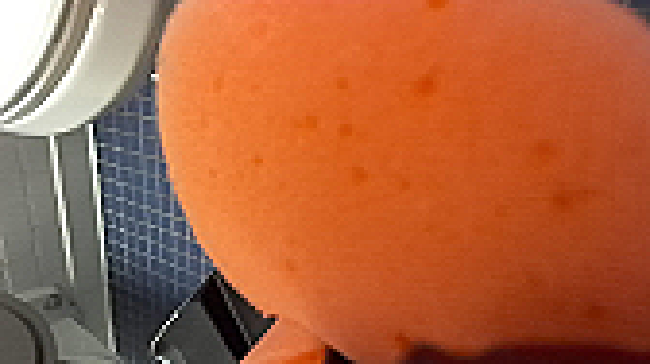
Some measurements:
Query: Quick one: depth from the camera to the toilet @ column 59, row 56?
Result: Its depth is about 29.2 centimetres.
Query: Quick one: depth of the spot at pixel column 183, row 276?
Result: Its depth is about 95.4 centimetres.
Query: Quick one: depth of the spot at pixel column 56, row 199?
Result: Its depth is about 94.2 centimetres.
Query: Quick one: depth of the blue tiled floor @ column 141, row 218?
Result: Its depth is about 97.0 centimetres.
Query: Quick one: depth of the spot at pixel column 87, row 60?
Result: Its depth is about 30.5 centimetres.
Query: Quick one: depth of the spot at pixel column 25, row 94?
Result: Its depth is about 31.7 centimetres.
